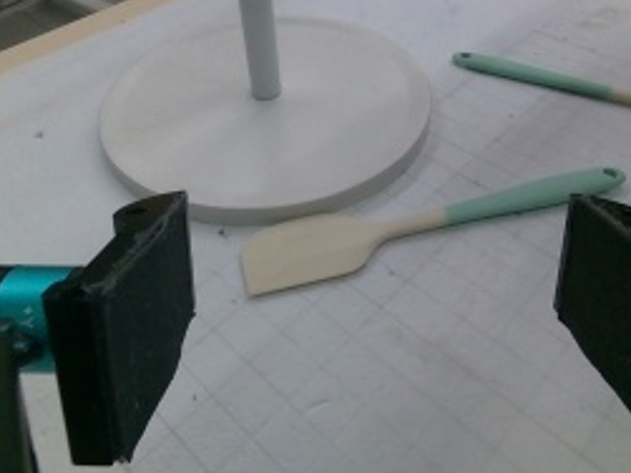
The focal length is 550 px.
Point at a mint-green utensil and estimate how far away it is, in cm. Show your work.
Pixel: (315, 247)
Edge pixels: (241, 265), (623, 177)
Size in the image = sqrt((623 - 241)^2 + (265 - 177)^2) = 392 px
Actual size: about 20.6 cm
Depth = focal length * actual size / size in the image = 550 * 20.6 / 392 = 28.9 cm
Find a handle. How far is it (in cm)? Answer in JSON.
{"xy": [549, 192], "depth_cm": 28.5}
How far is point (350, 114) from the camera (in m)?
0.331
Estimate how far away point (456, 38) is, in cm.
41.2
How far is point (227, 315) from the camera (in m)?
0.245
